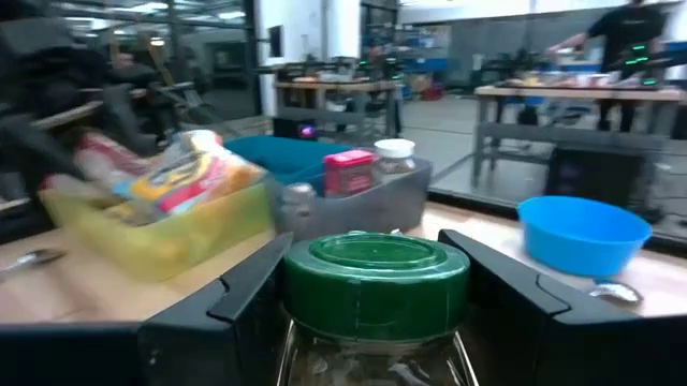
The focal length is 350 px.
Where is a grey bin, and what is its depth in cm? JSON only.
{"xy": [382, 209], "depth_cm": 40.1}
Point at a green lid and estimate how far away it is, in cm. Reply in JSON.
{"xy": [378, 284], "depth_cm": 7.0}
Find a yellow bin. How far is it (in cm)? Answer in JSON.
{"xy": [156, 250], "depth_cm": 34.3}
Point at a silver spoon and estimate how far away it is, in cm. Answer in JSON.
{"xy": [612, 290], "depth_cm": 32.5}
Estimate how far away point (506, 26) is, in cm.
474.1
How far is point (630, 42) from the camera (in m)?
2.759
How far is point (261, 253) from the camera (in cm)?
8.7
